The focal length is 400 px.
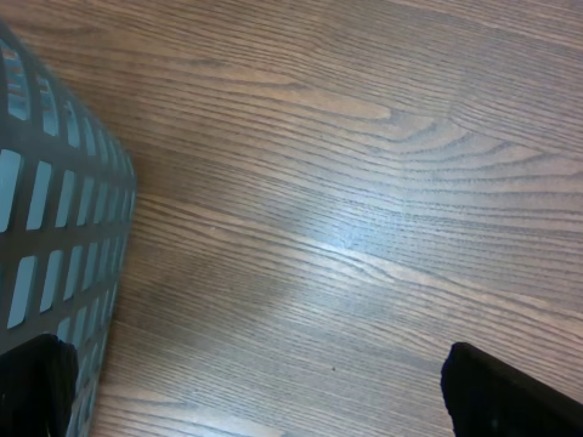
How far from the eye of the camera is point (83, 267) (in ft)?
0.674

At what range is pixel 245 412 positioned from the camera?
329 mm

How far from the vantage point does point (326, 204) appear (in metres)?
0.334

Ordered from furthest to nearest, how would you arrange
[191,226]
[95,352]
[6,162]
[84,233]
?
[191,226] > [95,352] > [84,233] > [6,162]

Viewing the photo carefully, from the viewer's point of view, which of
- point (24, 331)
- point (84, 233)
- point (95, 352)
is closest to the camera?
point (24, 331)

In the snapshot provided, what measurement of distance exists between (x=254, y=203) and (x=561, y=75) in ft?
0.914

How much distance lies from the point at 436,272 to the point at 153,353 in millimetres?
248

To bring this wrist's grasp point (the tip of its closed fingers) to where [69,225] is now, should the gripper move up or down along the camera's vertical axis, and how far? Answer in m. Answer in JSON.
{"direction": "up", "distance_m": 0.031}

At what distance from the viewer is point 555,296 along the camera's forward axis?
34.7cm

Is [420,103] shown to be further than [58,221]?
Yes

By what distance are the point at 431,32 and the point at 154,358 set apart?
0.362 metres

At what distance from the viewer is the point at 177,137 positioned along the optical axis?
32.7 centimetres

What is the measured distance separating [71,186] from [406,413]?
313 millimetres

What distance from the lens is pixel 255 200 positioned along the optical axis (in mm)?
331

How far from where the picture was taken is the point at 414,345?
1.110 feet

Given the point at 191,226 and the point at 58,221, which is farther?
the point at 191,226

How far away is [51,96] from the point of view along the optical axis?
0.475 feet

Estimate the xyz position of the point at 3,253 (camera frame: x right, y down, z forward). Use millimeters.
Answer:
(-93, 11, 119)

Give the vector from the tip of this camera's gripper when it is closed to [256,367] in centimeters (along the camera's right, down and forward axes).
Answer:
(-2.0, 9.1, 23.5)

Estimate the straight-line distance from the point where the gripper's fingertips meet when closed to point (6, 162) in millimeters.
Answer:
97

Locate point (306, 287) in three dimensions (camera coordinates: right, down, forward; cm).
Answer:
(1.2, 5.7, 33.3)

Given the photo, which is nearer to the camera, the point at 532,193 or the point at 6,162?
the point at 6,162

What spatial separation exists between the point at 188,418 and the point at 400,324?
19.5 centimetres

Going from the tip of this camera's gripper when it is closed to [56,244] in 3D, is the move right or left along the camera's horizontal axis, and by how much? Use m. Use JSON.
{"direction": "left", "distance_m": 0.093}

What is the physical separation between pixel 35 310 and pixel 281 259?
204 mm

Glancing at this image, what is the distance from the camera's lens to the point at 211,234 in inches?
12.92

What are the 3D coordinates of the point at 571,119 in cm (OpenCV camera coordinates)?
(23.3, -8.3, 34.9)
